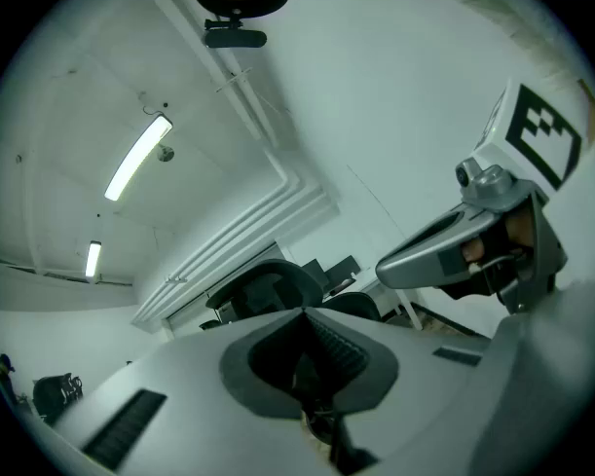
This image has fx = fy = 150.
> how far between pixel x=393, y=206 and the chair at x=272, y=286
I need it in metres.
0.99
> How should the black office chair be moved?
Push it gently by its backrest
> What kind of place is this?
An indoor office-like room
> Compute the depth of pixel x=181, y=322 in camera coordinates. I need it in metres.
2.50
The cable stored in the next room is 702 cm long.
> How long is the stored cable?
The stored cable is 702 cm long.
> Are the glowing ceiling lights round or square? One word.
Rectangular
